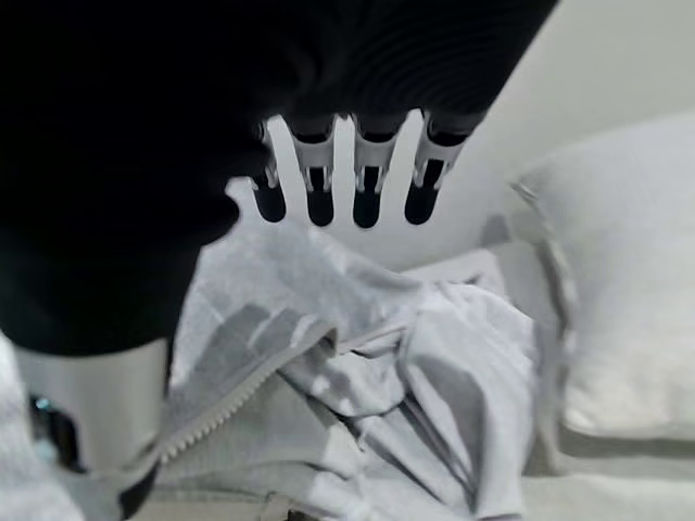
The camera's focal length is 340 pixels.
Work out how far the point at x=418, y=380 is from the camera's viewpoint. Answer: Approx. 11.6 inches
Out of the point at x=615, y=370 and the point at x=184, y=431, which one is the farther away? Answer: The point at x=615, y=370
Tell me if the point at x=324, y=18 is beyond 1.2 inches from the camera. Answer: Yes
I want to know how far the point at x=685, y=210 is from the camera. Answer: Approx. 10.2 inches
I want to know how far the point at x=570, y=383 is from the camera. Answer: Approx. 10.0 inches
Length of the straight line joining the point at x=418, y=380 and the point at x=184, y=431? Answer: Approx. 7.7 inches
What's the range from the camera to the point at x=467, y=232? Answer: Approx. 21.9 inches
